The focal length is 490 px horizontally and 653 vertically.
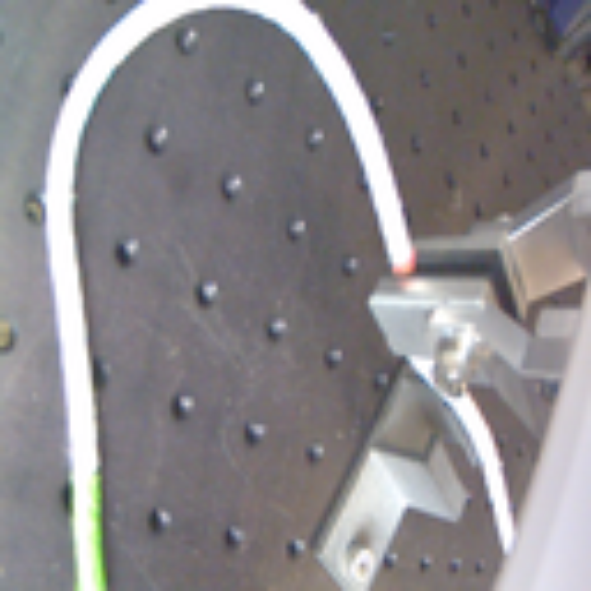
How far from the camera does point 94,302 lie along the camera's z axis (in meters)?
0.115

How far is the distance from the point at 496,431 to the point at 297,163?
14.8 cm

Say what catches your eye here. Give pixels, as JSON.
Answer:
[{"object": "cable", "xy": [242, 2]}]

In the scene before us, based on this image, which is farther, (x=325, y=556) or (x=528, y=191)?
(x=528, y=191)

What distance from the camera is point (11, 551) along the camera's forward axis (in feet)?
0.331

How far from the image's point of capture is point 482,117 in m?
0.223

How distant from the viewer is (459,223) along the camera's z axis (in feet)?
0.681

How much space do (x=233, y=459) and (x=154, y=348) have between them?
1.35 inches

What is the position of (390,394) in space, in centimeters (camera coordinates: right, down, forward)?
(3.6, 2.6, 17.7)

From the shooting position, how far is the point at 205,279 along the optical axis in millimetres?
134

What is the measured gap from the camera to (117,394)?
11.9 centimetres

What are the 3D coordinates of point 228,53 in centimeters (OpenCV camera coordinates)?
(-1.9, -5.5, 13.8)

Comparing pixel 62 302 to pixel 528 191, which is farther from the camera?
pixel 528 191

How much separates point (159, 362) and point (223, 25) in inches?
2.99

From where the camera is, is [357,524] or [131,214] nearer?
[131,214]

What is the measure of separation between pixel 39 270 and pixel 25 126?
26 millimetres

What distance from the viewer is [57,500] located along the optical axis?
108mm

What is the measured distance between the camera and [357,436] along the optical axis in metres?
0.168
